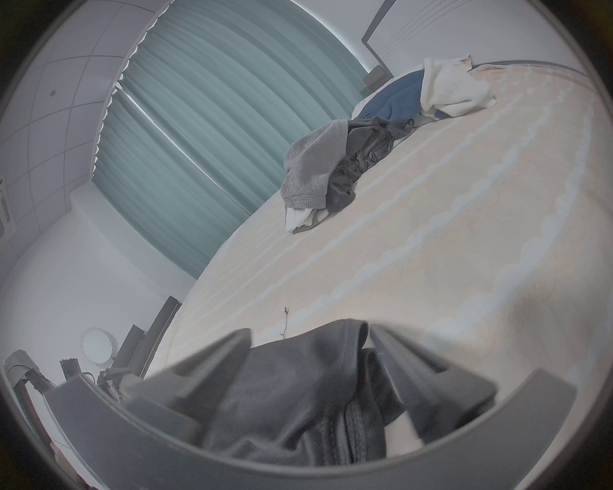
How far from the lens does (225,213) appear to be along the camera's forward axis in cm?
169.3

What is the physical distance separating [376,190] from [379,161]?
0.113 m

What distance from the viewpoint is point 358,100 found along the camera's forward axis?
107.8 centimetres

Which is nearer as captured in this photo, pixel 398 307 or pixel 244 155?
pixel 398 307

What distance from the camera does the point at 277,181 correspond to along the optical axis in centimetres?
149.8

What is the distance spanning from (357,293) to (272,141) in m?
1.527

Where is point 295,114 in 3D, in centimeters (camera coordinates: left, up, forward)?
(8.7, 108.9, 115.6)

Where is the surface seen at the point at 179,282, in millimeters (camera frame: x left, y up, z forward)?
(1926, -567, 2127)

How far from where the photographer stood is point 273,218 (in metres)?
0.599

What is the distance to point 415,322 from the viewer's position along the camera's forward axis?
89 millimetres

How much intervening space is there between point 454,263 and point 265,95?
64.30 inches

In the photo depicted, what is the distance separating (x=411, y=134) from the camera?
0.272 meters

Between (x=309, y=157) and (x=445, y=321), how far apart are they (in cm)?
28.3

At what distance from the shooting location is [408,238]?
13.7 centimetres

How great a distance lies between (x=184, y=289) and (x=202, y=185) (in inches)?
64.47

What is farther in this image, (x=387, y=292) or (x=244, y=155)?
(x=244, y=155)

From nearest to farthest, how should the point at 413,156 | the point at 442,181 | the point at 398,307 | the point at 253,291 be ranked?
1. the point at 398,307
2. the point at 442,181
3. the point at 413,156
4. the point at 253,291

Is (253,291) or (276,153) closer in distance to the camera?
(253,291)

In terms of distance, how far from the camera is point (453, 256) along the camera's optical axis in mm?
96

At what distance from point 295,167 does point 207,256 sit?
7.395 ft

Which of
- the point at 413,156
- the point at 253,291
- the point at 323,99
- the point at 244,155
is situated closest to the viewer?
the point at 413,156

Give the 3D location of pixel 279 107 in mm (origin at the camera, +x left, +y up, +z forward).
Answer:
(219, 1139, 1121)

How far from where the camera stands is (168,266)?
2.080 metres
